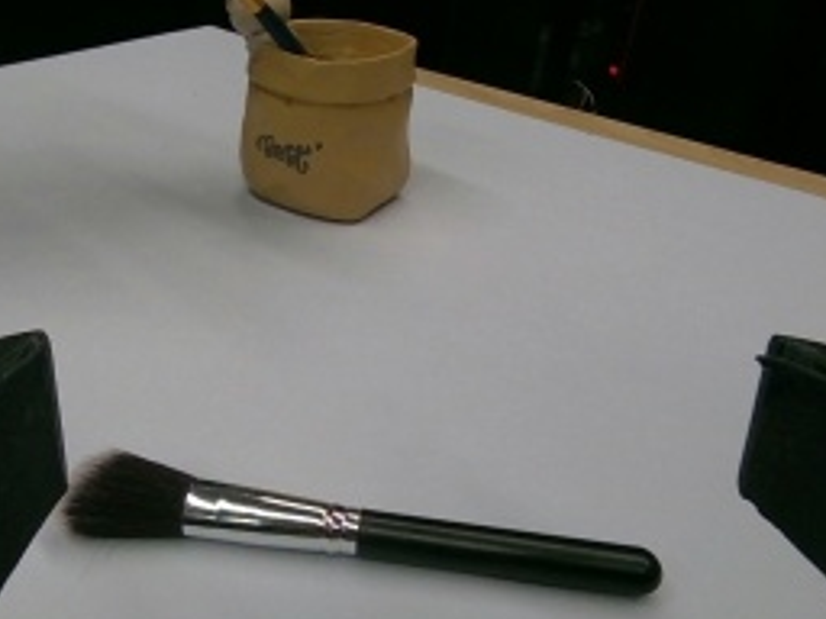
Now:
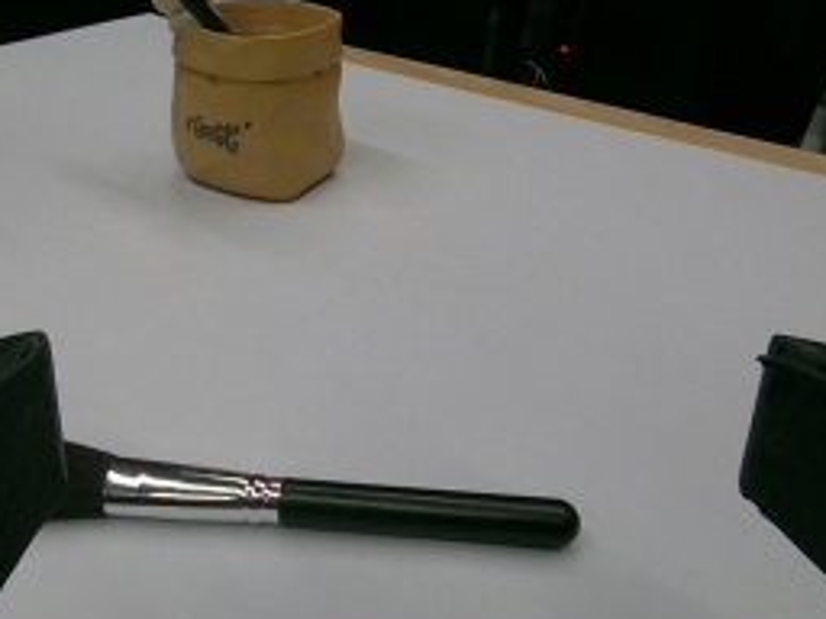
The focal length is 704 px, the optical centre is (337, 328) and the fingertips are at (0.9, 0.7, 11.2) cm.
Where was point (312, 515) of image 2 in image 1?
[389, 549]
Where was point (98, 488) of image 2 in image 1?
[177, 510]
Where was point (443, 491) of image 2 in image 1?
[523, 532]
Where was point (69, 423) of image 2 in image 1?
[144, 440]
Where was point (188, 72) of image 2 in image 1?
[263, 92]
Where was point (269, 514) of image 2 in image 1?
[346, 545]
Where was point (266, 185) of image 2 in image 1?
[333, 205]
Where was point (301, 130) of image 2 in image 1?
[371, 153]
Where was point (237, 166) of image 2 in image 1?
[305, 185]
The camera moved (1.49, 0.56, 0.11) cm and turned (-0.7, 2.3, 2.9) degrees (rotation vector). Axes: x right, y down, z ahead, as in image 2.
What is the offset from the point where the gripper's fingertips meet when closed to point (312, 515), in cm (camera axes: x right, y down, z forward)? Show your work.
In image 1: (389, 549)
Lens distortion: small
Corrected for the turn = (389, 549) rotated by (0.7, -2.3, -2.9) degrees = (371, 537)
Disparity in x = 371 - 312 = 59 px
Pixels from centre = 371 - 337 = 34 px
Depth = (focal length * move right - pixels from centre * move ahead) / disparity = (704 * 1.49 - 34 * 0.11) / 59 = (1048.96 - 3.74) / 59 = 1045.22 / 59 = 17.7 cm
Right of the camera = (x - centre x) * depth / focal length = (312 - 337) * 17.7 / 704 = -0.6 cm
Down from the camera = (y - centre y) * depth / focal length = (515 - 328) * 17.7 / 704 = 4.7 cm
Offset = (right, down, depth) - fingertips = (-0.6, 4.7, 17.7) - (0.9, 0.7, 11.2) = (-1.5, 4.0, 6.5) cm
Would the fingertips close on that exact spot? no
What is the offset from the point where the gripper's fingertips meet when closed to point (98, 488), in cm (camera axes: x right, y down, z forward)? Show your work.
In image 1: (177, 510)
Lens distortion: small
Corrected for the turn = (177, 510) rotated by (0.7, -2.3, -2.9) degrees = (157, 511)
Disparity in x = 157 - 98 = 59 px
Pixels from centre = 157 - 337 = -180 px
Depth = (focal length * move right - pixels from centre * move ahead) / disparity = (704 * 1.49 - (-180) * 0.11) / 59 = (1048.96 - (-19.8)) / 59 = 1068.76 / 59 = 18.1 cm
Right of the camera = (x - centre x) * depth / focal length = (98 - 337) * 18.1 / 704 = -6.1 cm
Down from the camera = (y - centre y) * depth / focal length = (488 - 328) * 18.1 / 704 = 4.1 cm
Offset = (right, down, depth) - fingertips = (-6.1, 4.1, 18.1) - (0.9, 0.7, 11.2) = (-7.0, 3.4, 6.9) cm
Would the fingertips close on that exact spot? no
